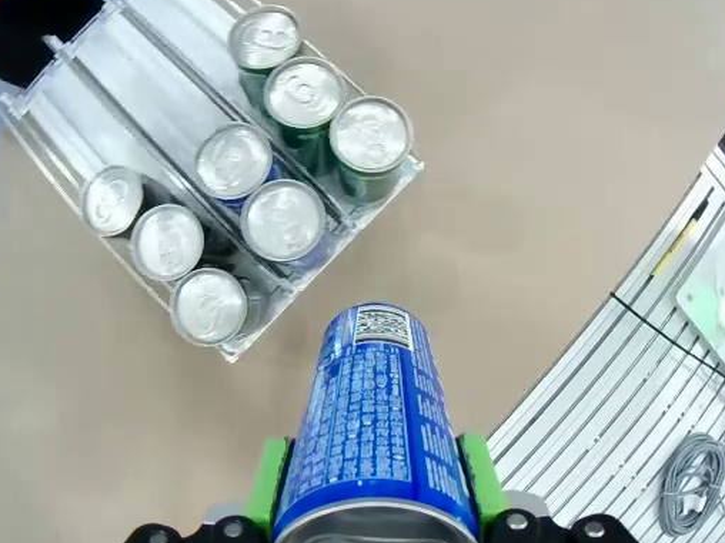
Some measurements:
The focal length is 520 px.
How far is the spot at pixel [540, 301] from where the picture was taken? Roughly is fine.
46 cm.

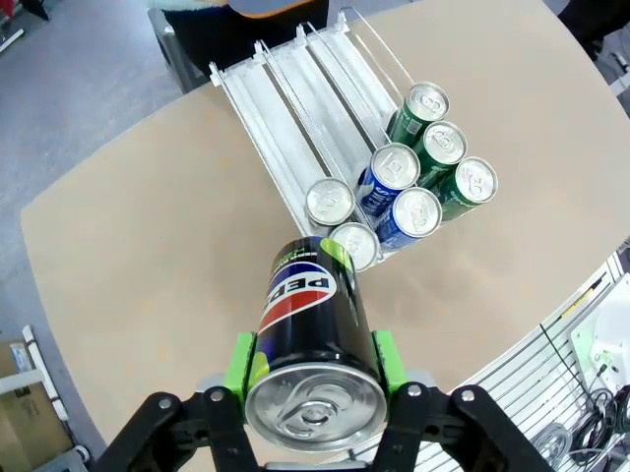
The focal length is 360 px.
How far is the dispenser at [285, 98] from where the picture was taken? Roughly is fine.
51 cm.

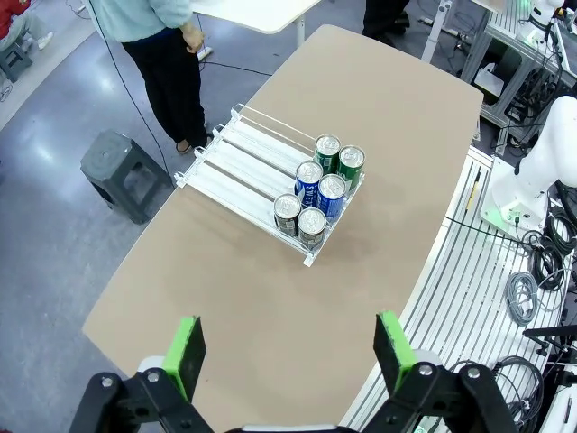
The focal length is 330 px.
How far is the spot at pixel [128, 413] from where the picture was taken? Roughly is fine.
8 cm.

